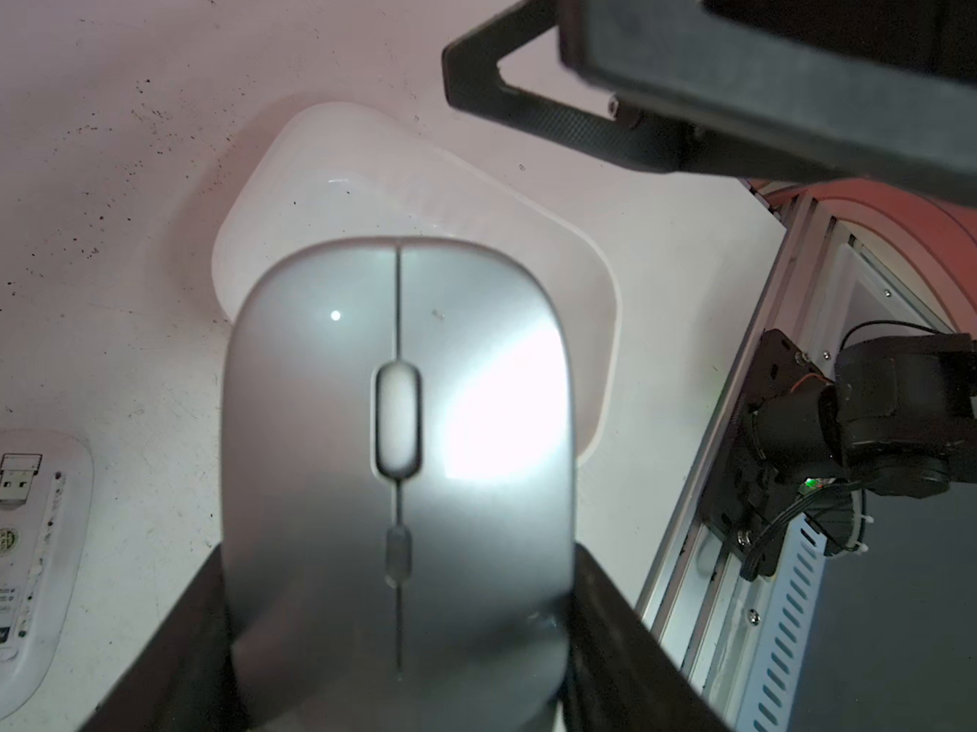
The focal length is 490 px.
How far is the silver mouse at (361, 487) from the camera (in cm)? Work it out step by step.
Physical size ≈ 5.4 cm
Edges: (221, 487), (573, 487)
Size in the image = 573 - 221 = 352 px
Depth = focal length · physical size / size in the image = 490 · 5.4 / 352 = 7.5 cm
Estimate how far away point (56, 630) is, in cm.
21.9
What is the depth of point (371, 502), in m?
0.073
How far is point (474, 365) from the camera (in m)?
0.078
